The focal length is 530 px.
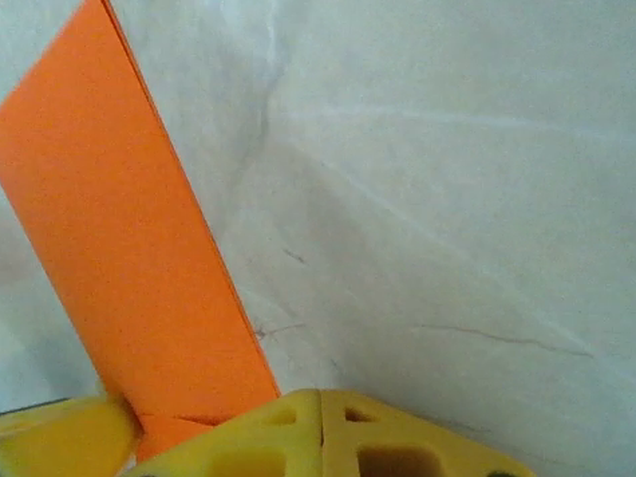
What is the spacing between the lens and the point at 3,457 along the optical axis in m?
0.145

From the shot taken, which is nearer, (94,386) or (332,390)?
(332,390)

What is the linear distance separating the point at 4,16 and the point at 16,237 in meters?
0.085

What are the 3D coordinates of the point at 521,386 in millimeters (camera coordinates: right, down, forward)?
(27, 20, 71)

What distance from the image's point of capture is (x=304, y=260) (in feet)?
0.294

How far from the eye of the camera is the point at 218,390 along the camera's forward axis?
0.127 metres

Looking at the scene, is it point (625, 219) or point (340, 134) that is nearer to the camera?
point (625, 219)

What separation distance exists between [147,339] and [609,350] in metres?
0.116

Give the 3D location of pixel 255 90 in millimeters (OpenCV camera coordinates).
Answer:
(-10, -23, 83)

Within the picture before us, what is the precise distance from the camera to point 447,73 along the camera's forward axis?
61 mm

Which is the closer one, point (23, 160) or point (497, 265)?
point (497, 265)

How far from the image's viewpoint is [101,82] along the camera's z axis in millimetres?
112

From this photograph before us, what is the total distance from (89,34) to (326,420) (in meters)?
0.090

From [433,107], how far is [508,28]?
1.3 centimetres

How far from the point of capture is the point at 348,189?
7.8 centimetres

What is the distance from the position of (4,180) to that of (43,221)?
0.025 meters

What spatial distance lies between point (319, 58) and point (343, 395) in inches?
2.10

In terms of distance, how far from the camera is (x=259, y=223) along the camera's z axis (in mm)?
94

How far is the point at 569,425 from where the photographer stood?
0.068 meters

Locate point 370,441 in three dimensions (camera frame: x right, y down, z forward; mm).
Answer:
(7, 28, 72)

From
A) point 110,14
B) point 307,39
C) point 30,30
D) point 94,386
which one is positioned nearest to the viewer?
point 307,39

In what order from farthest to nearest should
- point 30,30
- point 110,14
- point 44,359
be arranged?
point 44,359 → point 30,30 → point 110,14

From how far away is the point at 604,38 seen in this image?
50mm
